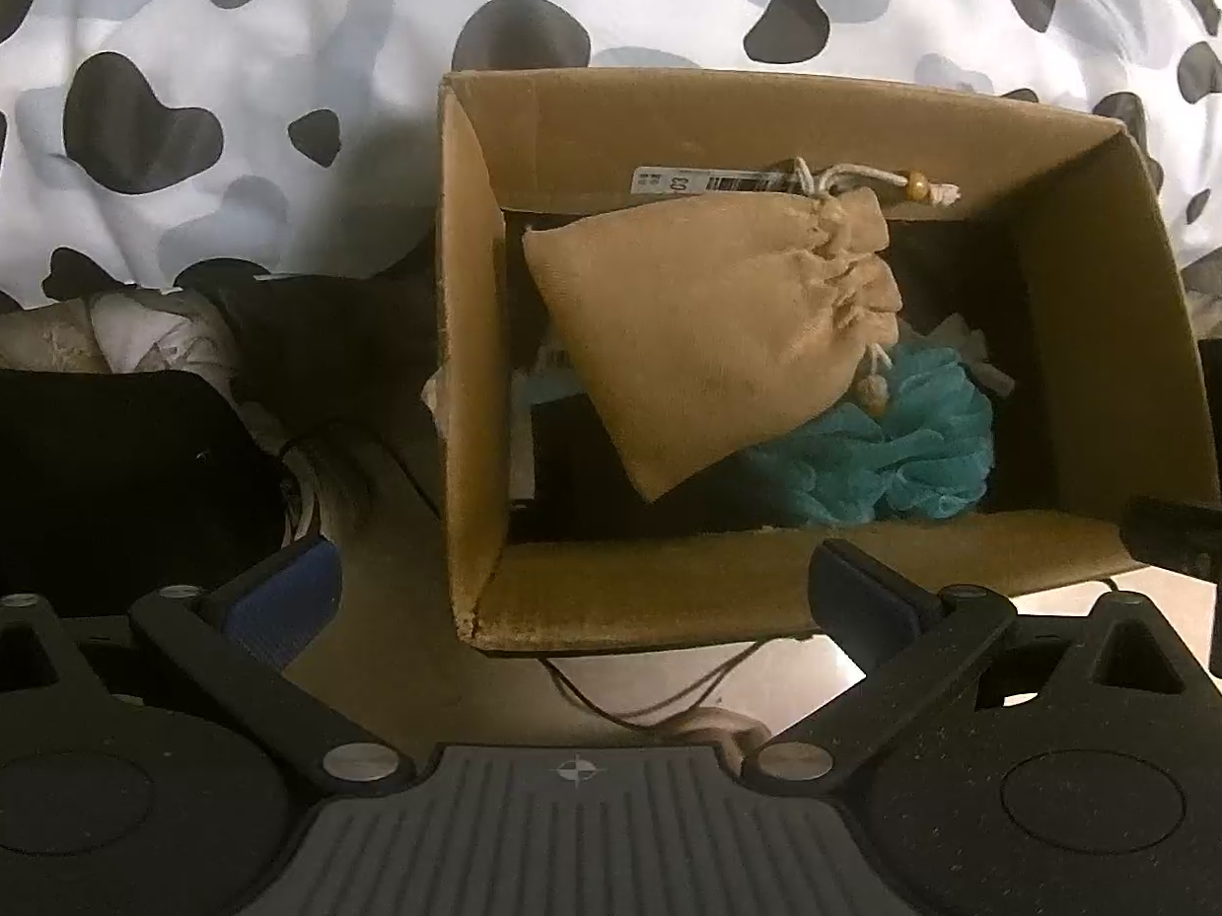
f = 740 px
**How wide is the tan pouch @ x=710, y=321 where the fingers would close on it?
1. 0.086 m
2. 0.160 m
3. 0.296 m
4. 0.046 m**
1

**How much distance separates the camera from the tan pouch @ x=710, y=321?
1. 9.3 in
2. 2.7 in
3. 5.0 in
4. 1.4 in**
1

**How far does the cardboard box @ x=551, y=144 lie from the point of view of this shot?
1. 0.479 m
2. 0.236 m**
2

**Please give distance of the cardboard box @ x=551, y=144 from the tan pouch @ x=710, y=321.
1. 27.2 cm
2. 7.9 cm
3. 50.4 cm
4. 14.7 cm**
2

